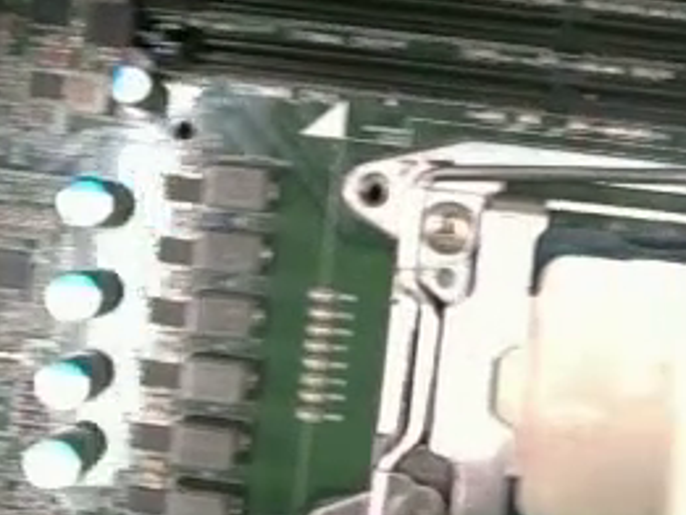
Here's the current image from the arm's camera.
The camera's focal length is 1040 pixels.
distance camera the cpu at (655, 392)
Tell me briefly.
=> About 6.4 in.
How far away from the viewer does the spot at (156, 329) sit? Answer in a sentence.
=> It's 6.9 in away.
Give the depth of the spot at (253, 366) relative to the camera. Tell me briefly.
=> 6.8 in or so.
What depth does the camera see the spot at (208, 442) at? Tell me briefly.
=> 6.7 in from the camera.
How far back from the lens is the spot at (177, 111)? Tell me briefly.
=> Around 6.9 in.
